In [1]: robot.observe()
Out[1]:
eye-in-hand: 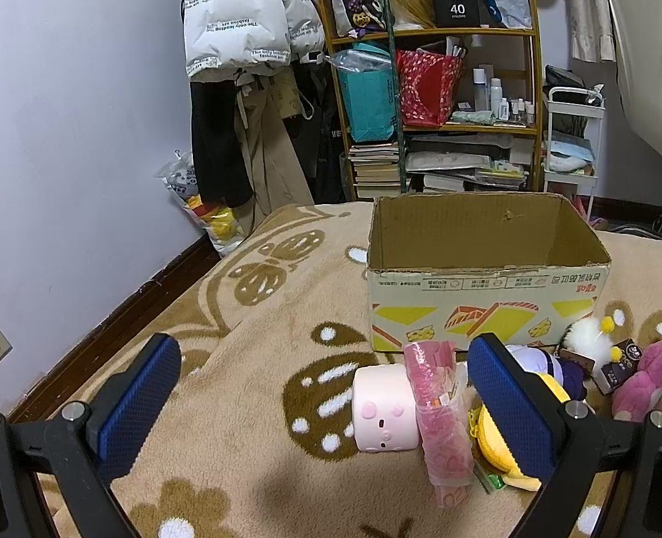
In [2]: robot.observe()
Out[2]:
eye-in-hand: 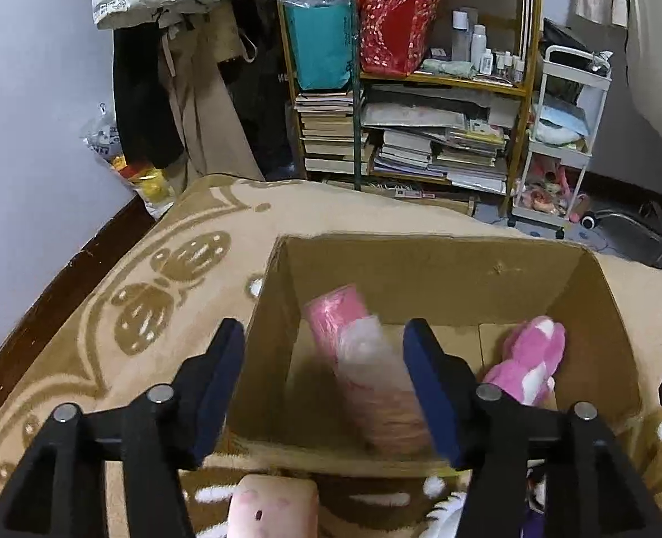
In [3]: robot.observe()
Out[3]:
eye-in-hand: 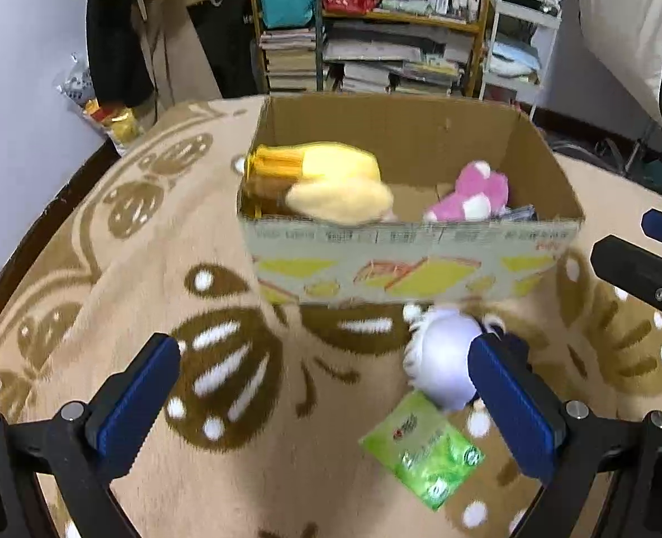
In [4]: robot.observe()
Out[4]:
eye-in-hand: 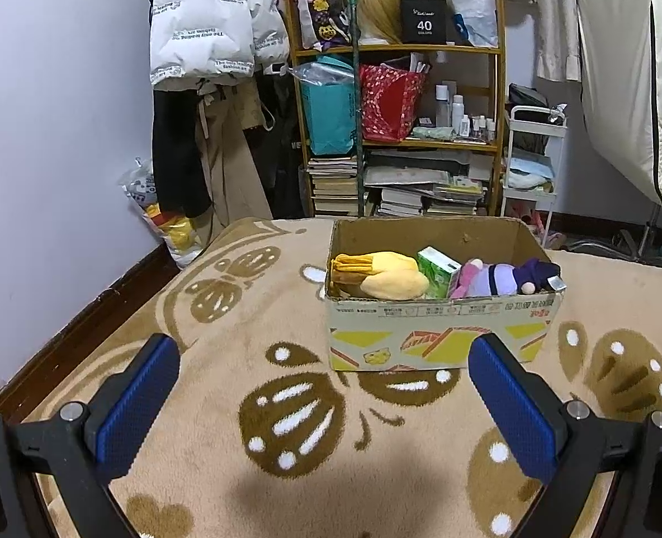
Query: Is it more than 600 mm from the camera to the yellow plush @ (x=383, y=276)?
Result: No
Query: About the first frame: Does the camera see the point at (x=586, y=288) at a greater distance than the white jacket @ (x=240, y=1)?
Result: No
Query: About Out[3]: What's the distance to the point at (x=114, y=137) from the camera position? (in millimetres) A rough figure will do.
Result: I'd say 944 mm.
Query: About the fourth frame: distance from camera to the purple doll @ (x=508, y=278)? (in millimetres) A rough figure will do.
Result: Somewhere near 310 mm.
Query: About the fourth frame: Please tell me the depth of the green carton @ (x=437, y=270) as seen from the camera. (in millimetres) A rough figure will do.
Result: It's 386 mm away.
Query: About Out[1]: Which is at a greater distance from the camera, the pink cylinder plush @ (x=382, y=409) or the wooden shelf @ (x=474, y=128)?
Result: The wooden shelf is the farther one.
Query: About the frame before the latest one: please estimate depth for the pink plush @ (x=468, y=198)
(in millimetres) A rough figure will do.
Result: Around 279 mm.
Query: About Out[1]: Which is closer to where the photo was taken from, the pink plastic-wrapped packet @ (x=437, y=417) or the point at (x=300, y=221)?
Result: The closer one is the pink plastic-wrapped packet @ (x=437, y=417).
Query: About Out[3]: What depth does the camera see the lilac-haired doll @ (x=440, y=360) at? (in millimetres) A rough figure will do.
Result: It's 217 mm away.
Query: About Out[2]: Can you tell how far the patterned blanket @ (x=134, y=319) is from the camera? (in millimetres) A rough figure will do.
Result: Estimated at 352 mm.
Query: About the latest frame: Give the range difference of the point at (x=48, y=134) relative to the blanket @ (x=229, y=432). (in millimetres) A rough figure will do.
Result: The point at (x=48, y=134) is 446 mm farther back.
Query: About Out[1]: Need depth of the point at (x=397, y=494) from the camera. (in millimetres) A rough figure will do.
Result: Looks like 240 mm.
